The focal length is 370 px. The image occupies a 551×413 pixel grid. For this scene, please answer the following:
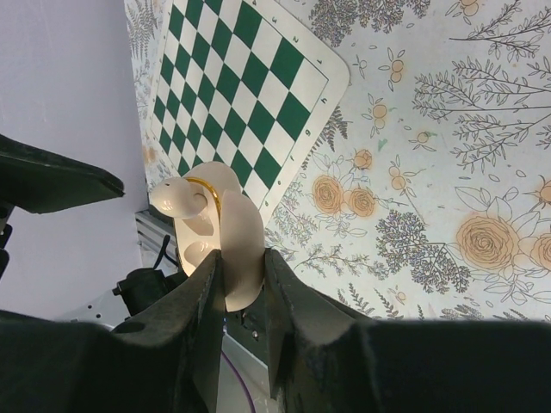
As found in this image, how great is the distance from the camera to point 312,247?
410 mm

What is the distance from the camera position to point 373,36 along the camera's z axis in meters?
0.30

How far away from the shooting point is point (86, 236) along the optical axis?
76.2 centimetres

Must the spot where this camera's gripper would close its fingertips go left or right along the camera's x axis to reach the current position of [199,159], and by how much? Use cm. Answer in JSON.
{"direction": "left", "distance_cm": 10.2}

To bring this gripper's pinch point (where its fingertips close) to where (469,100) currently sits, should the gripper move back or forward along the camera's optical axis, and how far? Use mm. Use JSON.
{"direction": "forward", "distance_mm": 114}

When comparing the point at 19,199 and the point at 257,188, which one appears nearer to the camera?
the point at 19,199

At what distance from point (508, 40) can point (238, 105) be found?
0.28 metres

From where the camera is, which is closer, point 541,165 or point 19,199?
point 19,199

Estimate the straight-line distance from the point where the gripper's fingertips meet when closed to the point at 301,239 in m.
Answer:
0.28

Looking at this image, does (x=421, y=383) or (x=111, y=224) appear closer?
(x=421, y=383)

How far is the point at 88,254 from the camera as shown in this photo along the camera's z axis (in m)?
0.77

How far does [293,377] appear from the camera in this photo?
2.79 inches

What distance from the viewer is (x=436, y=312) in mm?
318

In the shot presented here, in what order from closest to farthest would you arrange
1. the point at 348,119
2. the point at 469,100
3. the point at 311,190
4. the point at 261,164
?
the point at 469,100
the point at 348,119
the point at 311,190
the point at 261,164

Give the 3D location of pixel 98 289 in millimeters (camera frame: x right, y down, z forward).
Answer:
(-400, 187, 806)

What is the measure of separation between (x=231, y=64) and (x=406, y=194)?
0.26 m

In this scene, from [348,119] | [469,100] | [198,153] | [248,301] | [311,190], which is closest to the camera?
[248,301]

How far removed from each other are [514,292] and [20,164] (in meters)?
0.30

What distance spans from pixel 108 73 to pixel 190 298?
0.76 meters

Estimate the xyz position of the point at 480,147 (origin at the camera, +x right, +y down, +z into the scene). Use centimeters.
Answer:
(13.9, -4.0, 26.4)

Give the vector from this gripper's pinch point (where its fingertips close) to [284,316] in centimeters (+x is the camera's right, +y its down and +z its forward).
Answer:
(1.5, 0.5, -6.3)

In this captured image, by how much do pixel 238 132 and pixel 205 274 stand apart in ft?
1.22

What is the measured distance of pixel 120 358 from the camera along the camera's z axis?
4.1cm

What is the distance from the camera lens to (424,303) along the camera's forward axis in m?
0.32

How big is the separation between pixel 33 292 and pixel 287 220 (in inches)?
23.46

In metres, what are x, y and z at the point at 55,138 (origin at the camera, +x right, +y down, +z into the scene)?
(-0.422, -0.130, 0.680)

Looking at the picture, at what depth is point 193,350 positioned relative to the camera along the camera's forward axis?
0.07 meters
